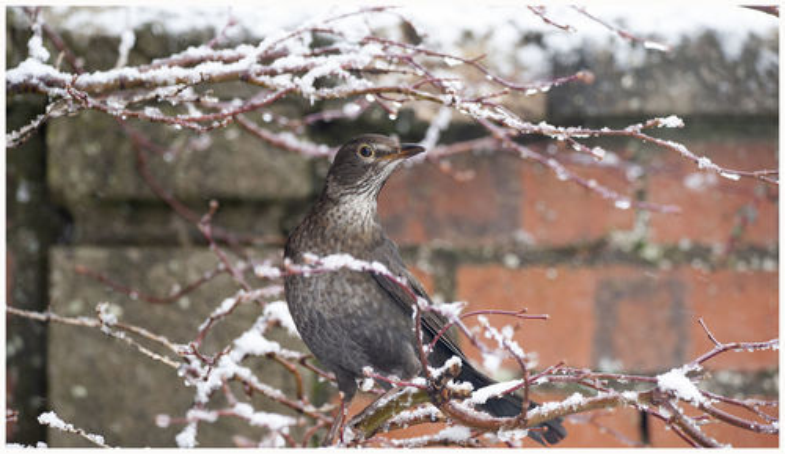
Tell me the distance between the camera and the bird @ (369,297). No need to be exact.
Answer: About 64 centimetres
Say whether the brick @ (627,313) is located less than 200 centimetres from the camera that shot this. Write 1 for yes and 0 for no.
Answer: 1
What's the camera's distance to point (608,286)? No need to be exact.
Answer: About 87 centimetres
